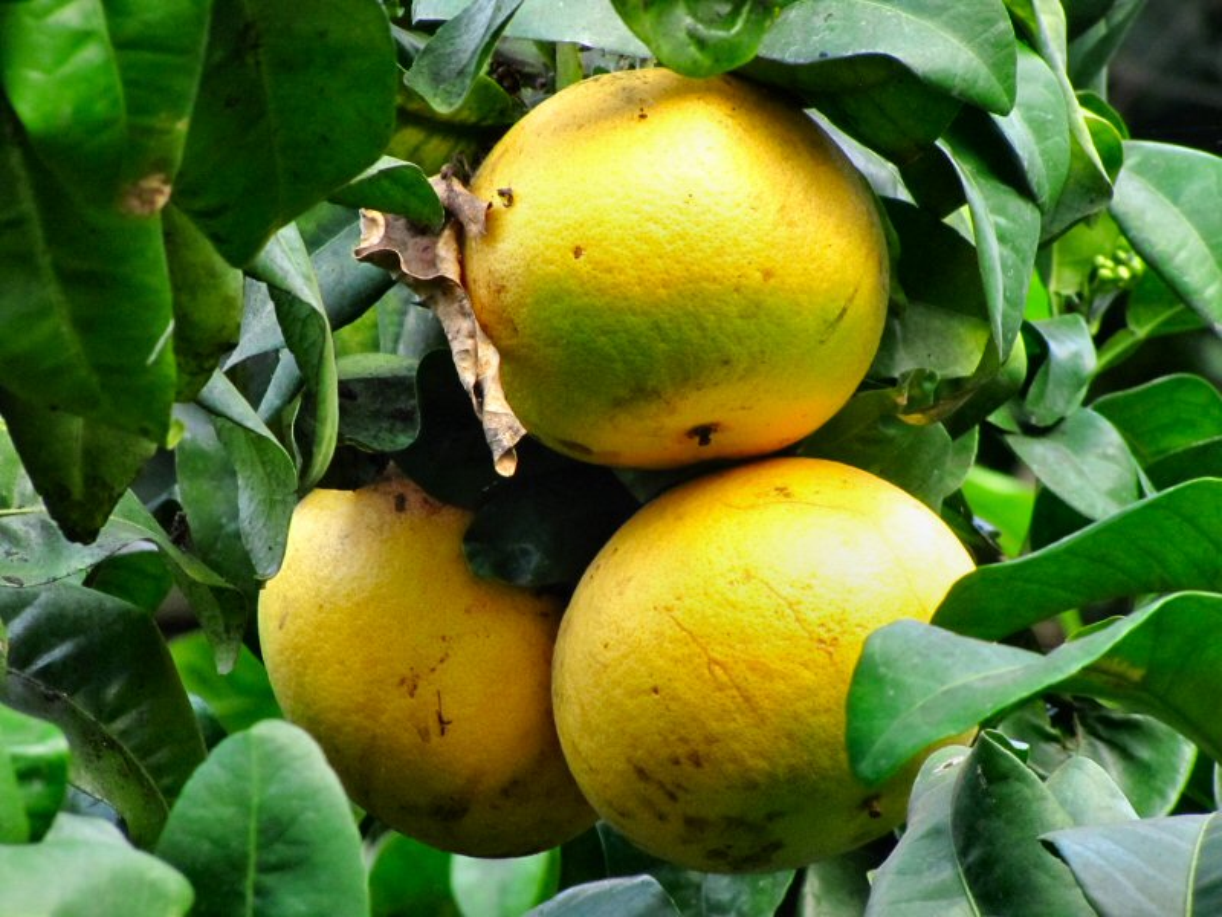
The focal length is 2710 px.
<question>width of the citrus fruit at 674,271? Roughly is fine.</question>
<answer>11 centimeters</answer>
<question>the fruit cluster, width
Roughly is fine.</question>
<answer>20 centimeters</answer>
